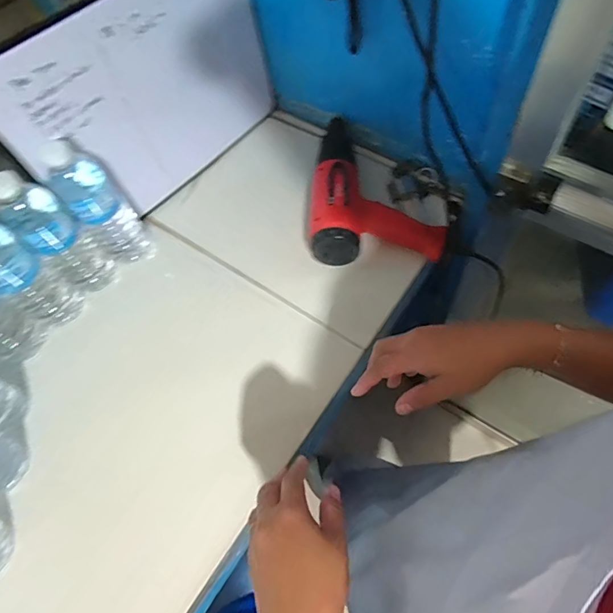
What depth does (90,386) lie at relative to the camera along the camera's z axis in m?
0.62

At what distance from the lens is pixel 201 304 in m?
0.66

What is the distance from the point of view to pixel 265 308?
63.6 centimetres

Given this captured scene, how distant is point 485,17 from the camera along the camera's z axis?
1.483 feet

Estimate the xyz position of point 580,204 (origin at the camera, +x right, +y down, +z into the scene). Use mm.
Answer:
(293, -109, 457)

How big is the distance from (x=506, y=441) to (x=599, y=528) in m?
1.19

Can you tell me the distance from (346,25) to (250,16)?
0.587ft

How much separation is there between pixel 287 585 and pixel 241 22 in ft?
2.31

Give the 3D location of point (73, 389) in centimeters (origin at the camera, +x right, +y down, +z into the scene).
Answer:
(-30.0, 10.5, 62.2)

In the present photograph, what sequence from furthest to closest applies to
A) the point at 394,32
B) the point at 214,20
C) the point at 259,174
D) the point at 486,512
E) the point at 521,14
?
the point at 259,174 > the point at 214,20 > the point at 394,32 > the point at 521,14 > the point at 486,512

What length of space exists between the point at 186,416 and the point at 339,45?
551 millimetres

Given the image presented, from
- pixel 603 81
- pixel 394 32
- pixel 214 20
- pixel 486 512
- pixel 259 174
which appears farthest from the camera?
pixel 603 81

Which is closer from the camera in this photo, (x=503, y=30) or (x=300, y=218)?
(x=503, y=30)

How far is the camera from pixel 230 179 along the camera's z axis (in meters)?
0.76

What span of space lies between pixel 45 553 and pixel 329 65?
71.6 cm

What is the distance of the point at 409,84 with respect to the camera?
1.924 feet

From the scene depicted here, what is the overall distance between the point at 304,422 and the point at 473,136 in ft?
1.40

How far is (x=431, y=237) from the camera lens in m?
0.63

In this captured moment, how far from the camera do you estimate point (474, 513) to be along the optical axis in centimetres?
32.0

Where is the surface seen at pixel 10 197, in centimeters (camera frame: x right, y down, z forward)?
(-32.8, -12.3, 52.2)

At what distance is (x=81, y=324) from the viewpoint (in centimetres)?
66.2

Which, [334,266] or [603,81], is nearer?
[334,266]

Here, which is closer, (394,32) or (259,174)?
(394,32)
